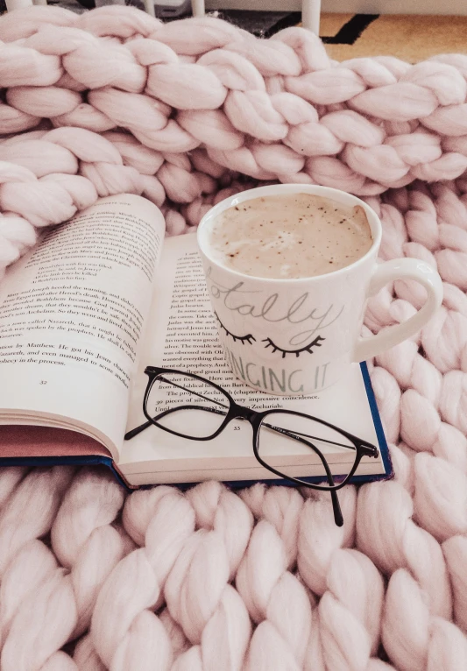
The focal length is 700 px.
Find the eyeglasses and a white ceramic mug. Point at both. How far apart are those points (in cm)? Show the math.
Eyeglasses: pixel (268, 427), depth: about 37.0 cm
White ceramic mug: pixel (307, 308), depth: about 34.6 cm
Offset in the image plane: about 6.5 cm
Depth offset = 37.0 - 34.6 = 2.4 cm
Distance = sqrt(offset in the image plane^2 + depth offset^2) = sqrt(6.5^2 + 2.4^2) = 6.9 cm
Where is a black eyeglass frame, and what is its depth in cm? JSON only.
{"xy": [256, 427], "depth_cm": 36.9}
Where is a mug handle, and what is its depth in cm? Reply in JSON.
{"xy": [416, 319], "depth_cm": 37.1}
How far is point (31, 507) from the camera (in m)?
0.354
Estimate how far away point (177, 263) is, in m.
0.494
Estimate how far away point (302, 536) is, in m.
0.339
